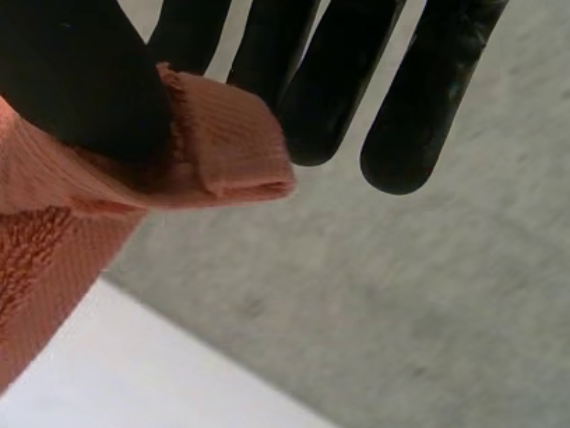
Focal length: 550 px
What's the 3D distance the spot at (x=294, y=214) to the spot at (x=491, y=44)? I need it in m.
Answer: ~0.279 m.
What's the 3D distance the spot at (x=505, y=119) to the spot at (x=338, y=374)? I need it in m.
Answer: ~0.338 m.
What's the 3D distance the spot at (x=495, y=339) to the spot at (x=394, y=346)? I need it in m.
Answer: ~0.105 m.
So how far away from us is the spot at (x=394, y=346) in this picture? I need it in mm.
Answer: ~647 mm.
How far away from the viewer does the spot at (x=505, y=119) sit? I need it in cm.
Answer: ~59.8 cm.
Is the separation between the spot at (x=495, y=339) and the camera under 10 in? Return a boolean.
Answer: False
